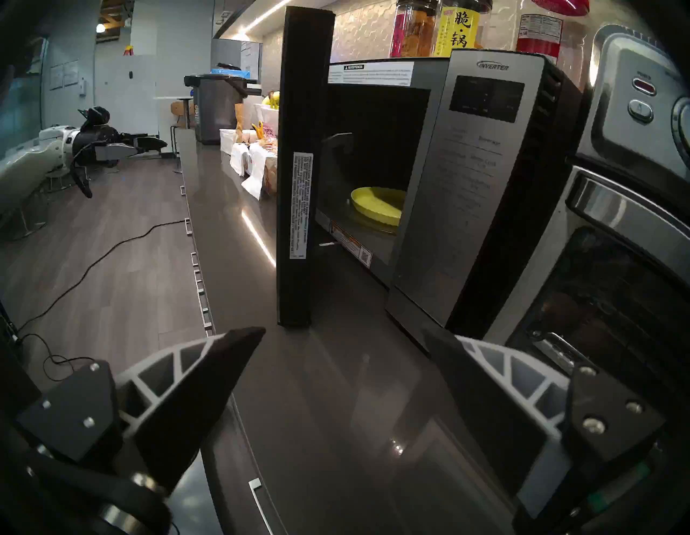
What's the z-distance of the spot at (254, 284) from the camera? About 14.9 inches
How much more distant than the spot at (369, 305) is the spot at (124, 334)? About 33.1 inches
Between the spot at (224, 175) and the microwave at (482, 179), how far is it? About 32.3 inches
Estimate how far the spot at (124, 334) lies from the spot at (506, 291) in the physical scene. About 65.2 inches
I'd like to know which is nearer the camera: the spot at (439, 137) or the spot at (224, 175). The spot at (439, 137)
